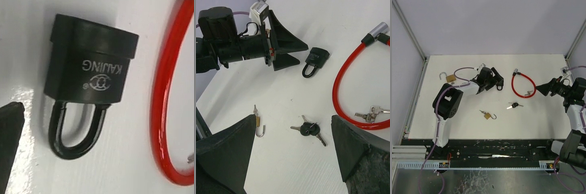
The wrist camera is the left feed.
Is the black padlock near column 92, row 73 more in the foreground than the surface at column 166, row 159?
yep
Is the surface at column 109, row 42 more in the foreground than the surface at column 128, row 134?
yep
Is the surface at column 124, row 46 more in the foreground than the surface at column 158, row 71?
yep
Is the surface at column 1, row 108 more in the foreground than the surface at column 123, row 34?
yep
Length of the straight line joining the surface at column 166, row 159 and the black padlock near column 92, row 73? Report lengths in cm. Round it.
14 cm
